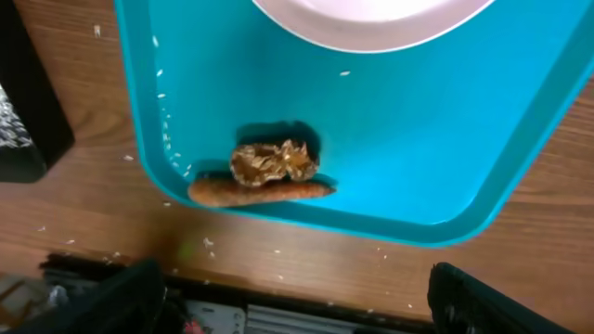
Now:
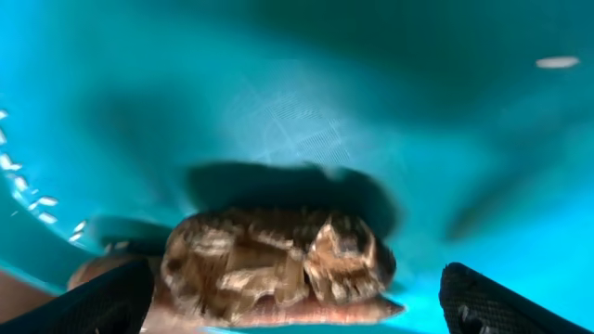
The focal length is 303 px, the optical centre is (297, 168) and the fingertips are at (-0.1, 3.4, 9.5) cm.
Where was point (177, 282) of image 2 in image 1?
[235, 168]
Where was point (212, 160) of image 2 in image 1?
[243, 123]
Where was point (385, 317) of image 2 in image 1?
[327, 194]
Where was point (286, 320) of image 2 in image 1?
[280, 194]
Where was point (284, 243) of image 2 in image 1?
[272, 147]
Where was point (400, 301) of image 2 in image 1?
[334, 187]
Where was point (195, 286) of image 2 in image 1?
[241, 170]
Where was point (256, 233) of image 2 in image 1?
[262, 145]
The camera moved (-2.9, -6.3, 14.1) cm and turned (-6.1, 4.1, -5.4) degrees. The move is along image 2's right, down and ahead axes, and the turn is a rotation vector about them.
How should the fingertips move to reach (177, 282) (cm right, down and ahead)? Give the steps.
In image 1: (235, 168)
Lens distortion: small
Corrected for the turn = (235, 168) rotated by (6.1, -4.1, 5.4) degrees = (213, 128)
Parallax in y = 128 - 282 = -154 px
Pixels from centre = 128 - 168 = -40 px
Depth = (focal length * move down - pixels from centre * move ahead) / parallax = (303 * (-6.3) - (-40) * 14.1) / (-154) = (-1908.9 - (-564)) / (-154) = -1344.9 / (-154) = 8.7 cm
Right of the camera = (x - centre x) * depth / focal length = (177 - 297) * 8.7 / 303 = -3.4 cm
Down from the camera = (y - centre y) * depth / focal length = (282 - 168) * 8.7 / 303 = 3.3 cm
From the fingertips = (right, down, depth) - fingertips = (-3.4, 3.3, 8.7) - (-0.1, 3.4, 9.5) = (-3.3, -0.1, -0.8) cm
Between the fingers? maybe
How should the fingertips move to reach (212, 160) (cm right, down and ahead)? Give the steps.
In image 1: (243, 123)
Lens distortion: small
Corrected for the turn = (243, 123) rotated by (6.1, -4.1, 5.4) degrees = (225, 82)
Parallax in y = 82 - 160 = -78 px
Pixels from centre = 82 - 168 = -86 px
Depth = (focal length * move down - pixels from centre * move ahead) / parallax = (303 * (-6.3) - (-86) * 14.1) / (-78) = (-1908.9 - (-1212.6)) / (-78) = -696.3 / (-78) = 8.9 cm
Right of the camera = (x - centre x) * depth / focal length = (212 - 297) * 8.9 / 303 = -2.5 cm
Down from the camera = (y - centre y) * depth / focal length = (160 - 168) * 8.9 / 303 = -0.2 cm
From the fingertips = (right, down, depth) - fingertips = (-2.5, -0.2, 8.9) - (-0.1, 3.4, 9.5) = (-2.4, -3.6, -0.6) cm
Between the fingers? no
